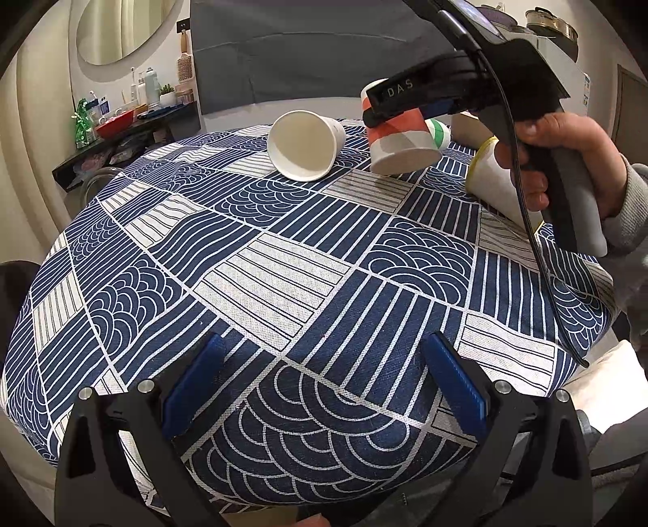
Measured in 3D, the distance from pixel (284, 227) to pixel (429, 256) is 0.109 meters.
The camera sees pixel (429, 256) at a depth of 0.164 meters.
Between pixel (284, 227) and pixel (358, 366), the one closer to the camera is pixel (358, 366).
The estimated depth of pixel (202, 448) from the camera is 0.075 meters.
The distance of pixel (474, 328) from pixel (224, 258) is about 0.165 meters.
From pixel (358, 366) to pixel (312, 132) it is 0.213 meters.
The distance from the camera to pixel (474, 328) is 0.120 meters.
